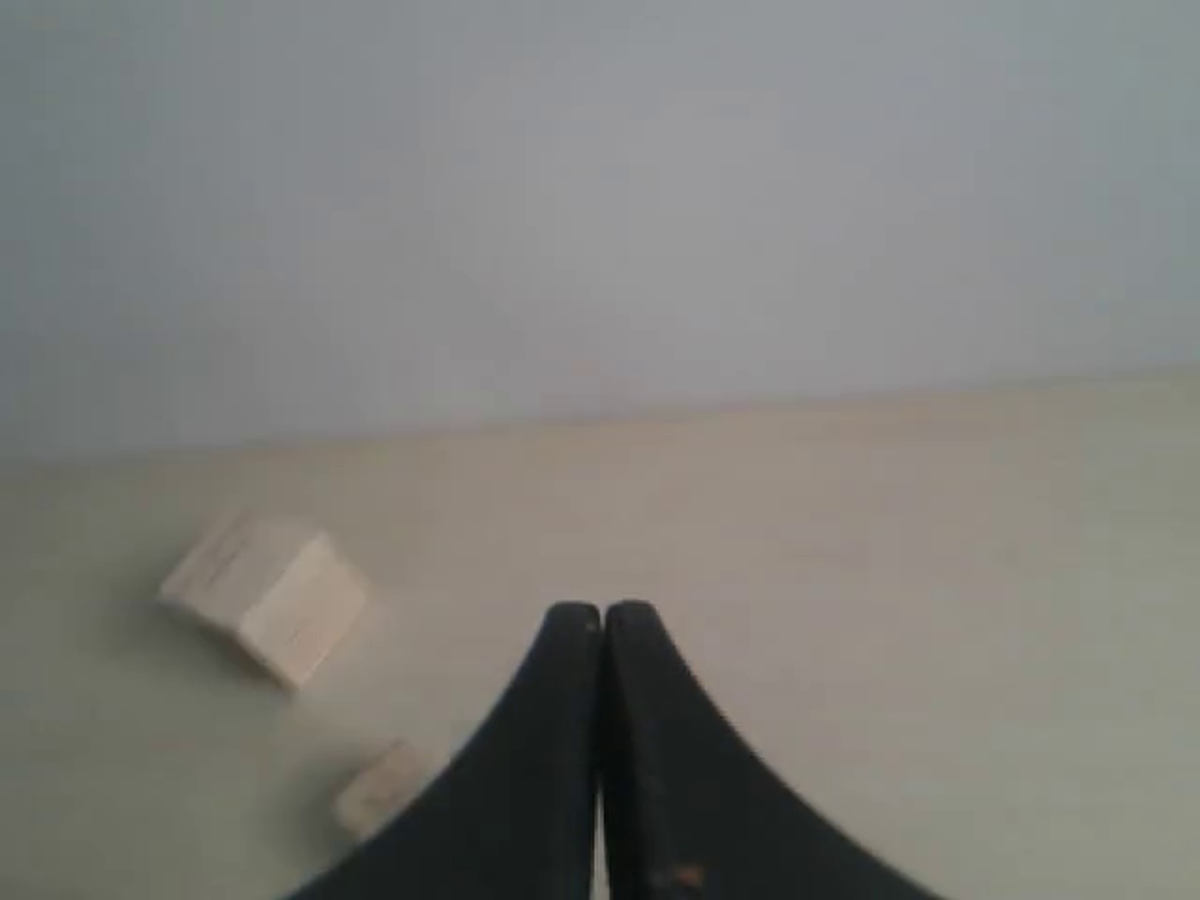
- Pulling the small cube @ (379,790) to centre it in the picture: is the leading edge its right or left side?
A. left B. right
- B
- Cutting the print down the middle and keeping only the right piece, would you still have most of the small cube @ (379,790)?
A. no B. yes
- A
